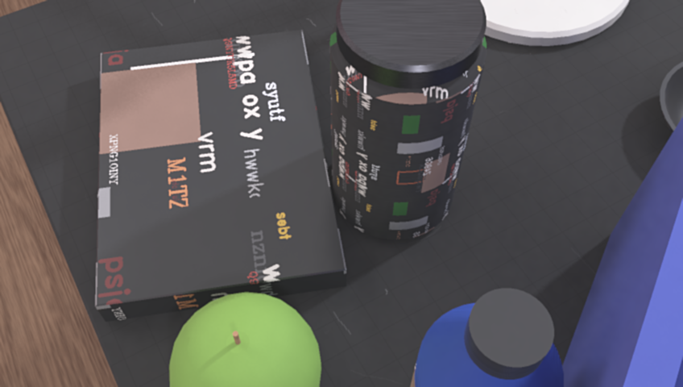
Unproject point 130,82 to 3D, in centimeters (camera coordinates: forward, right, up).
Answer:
(48.7, -13.9, 7.3)

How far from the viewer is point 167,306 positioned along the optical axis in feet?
1.361

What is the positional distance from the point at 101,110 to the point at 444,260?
0.237m

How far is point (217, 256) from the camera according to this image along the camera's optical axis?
16.40 inches

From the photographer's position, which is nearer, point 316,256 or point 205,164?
point 316,256

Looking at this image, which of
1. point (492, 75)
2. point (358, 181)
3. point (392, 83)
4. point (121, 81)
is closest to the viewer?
point (392, 83)

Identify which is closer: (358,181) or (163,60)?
(358,181)

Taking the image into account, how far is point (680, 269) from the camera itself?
24.7 centimetres

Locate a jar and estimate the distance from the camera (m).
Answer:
[402,109], 0.339 m

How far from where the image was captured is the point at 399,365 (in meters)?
0.405

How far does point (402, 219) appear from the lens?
1.383 ft

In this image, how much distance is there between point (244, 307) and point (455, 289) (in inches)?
5.37

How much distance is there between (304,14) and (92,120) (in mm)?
173

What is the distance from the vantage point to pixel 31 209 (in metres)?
1.512

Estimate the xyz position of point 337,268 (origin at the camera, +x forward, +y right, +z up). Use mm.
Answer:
(413, -2, -42)

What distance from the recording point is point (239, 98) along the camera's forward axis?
47.9 centimetres

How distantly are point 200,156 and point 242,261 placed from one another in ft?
0.260

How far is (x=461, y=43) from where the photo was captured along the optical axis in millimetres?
329
